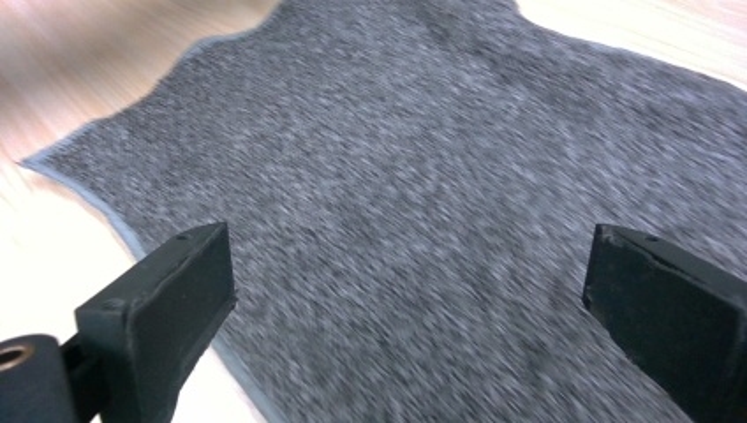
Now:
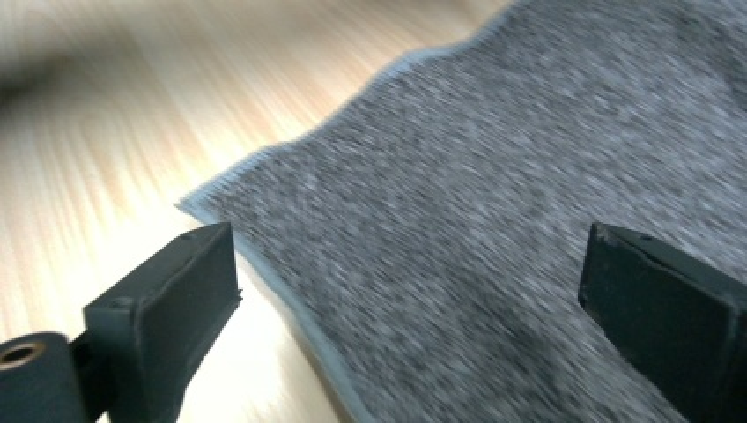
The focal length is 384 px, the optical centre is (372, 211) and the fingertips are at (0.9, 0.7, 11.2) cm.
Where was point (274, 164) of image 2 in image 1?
[98, 128]
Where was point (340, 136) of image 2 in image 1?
[149, 103]
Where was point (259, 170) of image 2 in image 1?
[87, 133]
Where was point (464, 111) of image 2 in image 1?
[244, 74]
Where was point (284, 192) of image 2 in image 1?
[105, 145]
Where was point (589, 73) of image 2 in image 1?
[333, 35]
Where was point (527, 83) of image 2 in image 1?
[290, 48]
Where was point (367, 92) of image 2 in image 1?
[171, 71]
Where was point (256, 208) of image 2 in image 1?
[86, 160]
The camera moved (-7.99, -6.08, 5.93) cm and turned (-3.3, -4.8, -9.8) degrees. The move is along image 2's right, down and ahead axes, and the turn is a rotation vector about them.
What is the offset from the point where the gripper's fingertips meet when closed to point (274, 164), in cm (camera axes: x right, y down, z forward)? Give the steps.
In image 1: (98, 128)
Lens distortion: small
With the camera's turn undone = (98, 128) rotated by (3.3, 4.8, 9.8) degrees = (159, 68)
Disparity in x = 159 - 274 = -115 px
Pixels from centre = 159 - 372 = -213 px
Depth = (focal length · move right - pixels from centre · move ahead) / disparity = (384 · (-7.99) - (-213) · 5.93) / (-115) = (-3068.16 - (-1263.09)) / (-115) = -1805.07 / (-115) = 15.7 cm
Right of the camera = (x - centre x) · depth / focal length = (274 - 372) · 15.7 / 384 = -4.0 cm
Down from the camera = (y - centre y) · depth / focal length = (164 - 211) · 15.7 / 384 = -1.9 cm
Offset = (right, down, depth) - fingertips = (-4.0, -1.9, 15.7) - (0.9, 0.7, 11.2) = (-4.9, -2.6, 4.5) cm
Between the fingers? no
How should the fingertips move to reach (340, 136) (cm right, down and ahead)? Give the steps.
In image 1: (149, 103)
Lens distortion: small
With the camera's turn undone = (149, 103) rotated by (3.3, 4.8, 9.8) degrees = (209, 51)
Disparity in x = 209 - 340 = -131 px
Pixels from centre = 209 - 372 = -163 px
Depth = (focal length · move right - pixels from centre · move ahead) / disparity = (384 · (-7.99) - (-163) · 5.93) / (-131) = (-3068.16 - (-966.59)) / (-131) = -2101.57 / (-131) = 16.0 cm
Right of the camera = (x - centre x) · depth / focal length = (340 - 372) · 16.0 / 384 = -1.3 cm
Down from the camera = (y - centre y) · depth / focal length = (136 - 211) · 16.0 / 384 = -3.1 cm
Offset = (right, down, depth) - fingertips = (-1.3, -3.1, 16.0) - (0.9, 0.7, 11.2) = (-2.2, -3.8, 4.8) cm
Between the fingers? no
